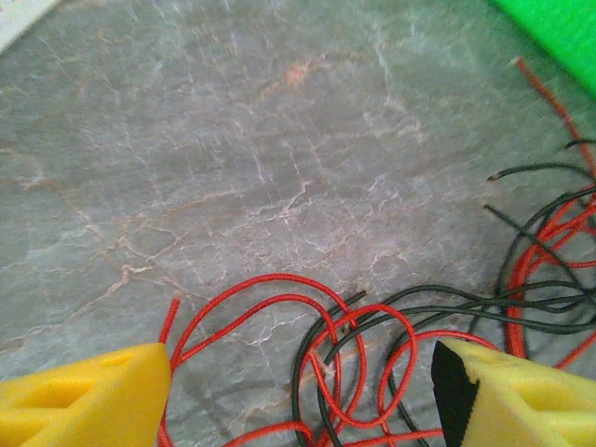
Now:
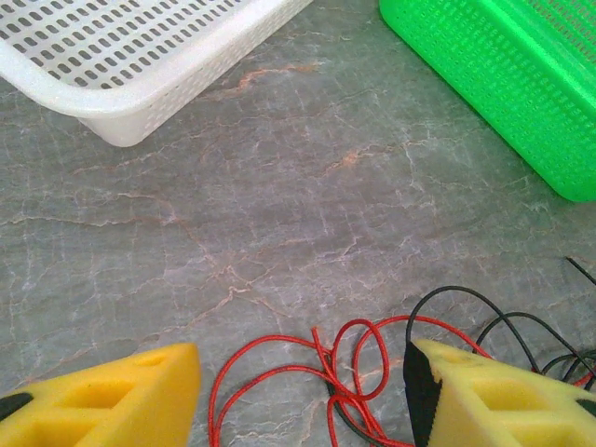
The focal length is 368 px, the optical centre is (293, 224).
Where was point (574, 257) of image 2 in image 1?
out of view
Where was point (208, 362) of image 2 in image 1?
hidden
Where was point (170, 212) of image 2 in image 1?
[35, 170]
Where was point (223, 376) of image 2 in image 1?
hidden
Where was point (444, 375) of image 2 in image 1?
on the gripper
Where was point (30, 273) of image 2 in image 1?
out of view
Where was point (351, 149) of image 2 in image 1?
[299, 60]
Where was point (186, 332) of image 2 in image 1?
[62, 333]
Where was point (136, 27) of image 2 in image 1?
out of view
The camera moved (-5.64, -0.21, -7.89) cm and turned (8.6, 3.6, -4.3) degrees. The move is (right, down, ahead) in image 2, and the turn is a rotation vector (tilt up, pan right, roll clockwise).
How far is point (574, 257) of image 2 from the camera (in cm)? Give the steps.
Match in image 1: out of view, so can't triangulate
Depth by eye: about 35.3 cm
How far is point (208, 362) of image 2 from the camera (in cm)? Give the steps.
Match in image 1: hidden, so can't triangulate
Depth by eye: about 23.4 cm
